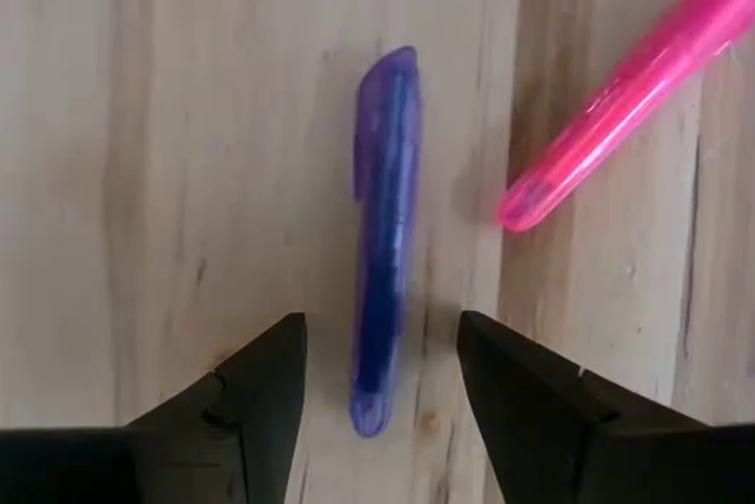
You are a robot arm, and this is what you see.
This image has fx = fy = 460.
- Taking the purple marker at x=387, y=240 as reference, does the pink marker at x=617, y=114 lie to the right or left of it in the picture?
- Right
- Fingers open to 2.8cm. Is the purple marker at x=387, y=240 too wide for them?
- No
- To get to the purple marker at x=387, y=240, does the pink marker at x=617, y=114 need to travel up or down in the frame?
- Down
